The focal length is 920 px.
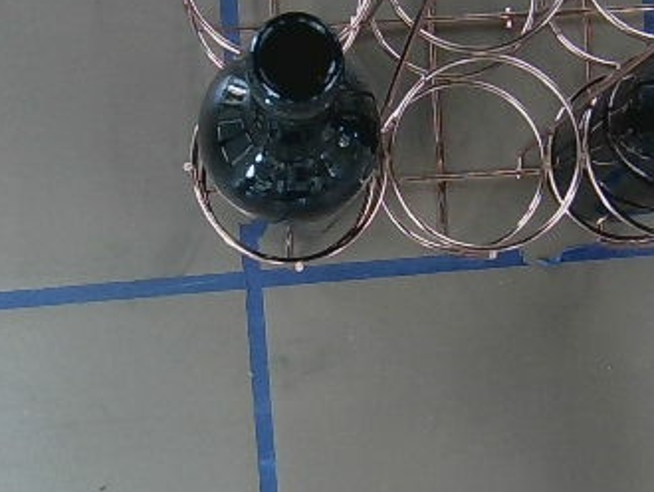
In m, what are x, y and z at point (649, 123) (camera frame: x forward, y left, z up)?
(0.367, -0.128, 0.048)

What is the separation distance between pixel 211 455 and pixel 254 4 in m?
0.252

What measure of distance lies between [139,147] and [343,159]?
20.6cm

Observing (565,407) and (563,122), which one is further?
(565,407)

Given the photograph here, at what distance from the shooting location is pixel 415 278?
51.6cm

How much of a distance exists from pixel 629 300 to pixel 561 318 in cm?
4.0

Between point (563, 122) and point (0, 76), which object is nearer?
point (563, 122)

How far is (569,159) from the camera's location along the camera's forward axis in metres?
0.447

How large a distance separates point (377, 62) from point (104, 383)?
0.772 feet

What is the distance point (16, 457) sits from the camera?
50.3 cm

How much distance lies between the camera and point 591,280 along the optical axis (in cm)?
52.0

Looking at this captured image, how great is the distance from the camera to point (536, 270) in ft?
1.702

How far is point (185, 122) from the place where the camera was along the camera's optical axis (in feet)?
1.679

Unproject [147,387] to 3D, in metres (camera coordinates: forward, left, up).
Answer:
(0.508, 0.100, -0.079)

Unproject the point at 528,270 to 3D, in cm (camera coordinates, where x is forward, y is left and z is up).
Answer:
(51.9, -11.4, -1.4)

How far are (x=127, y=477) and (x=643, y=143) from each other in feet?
1.057

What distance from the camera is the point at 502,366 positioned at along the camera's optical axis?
0.517m

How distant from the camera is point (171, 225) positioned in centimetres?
51.0

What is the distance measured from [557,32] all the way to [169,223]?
24.0 cm

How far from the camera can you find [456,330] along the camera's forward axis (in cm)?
51.6

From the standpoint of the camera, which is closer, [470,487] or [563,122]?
[563,122]
